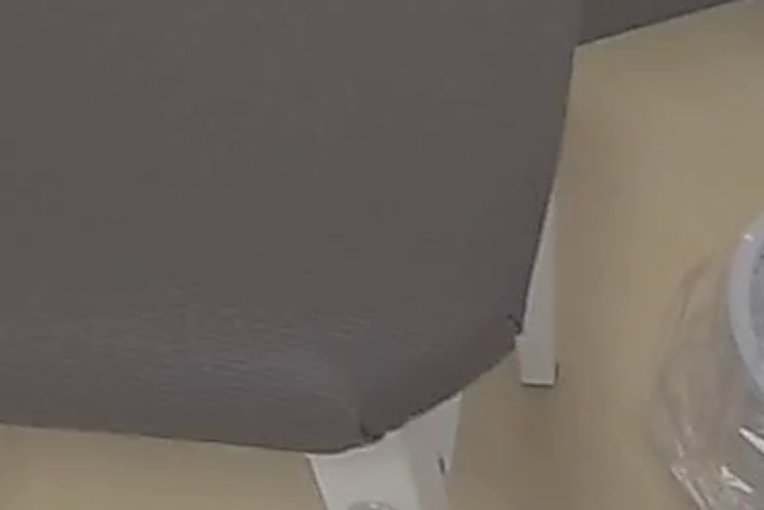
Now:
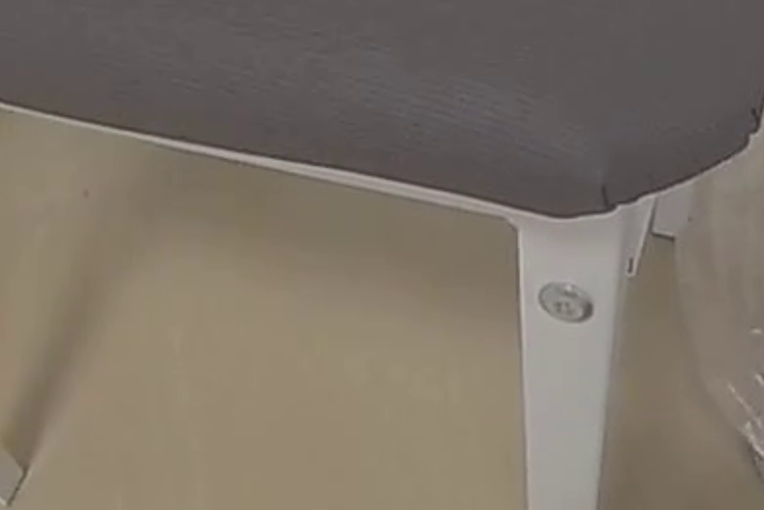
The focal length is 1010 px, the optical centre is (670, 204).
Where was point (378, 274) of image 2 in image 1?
[251, 468]
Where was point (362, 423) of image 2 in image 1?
out of view
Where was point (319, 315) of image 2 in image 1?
out of view
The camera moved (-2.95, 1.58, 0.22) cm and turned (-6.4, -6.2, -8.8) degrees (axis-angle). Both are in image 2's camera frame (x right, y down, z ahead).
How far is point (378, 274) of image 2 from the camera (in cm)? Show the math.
Match in image 1: (251, 468)
Lens distortion: too large to triangulate
Estimated depth ≈ 70.0 cm
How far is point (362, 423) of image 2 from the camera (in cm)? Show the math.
Match in image 1: out of view, so can't triangulate
Estimated depth ≈ 62.2 cm
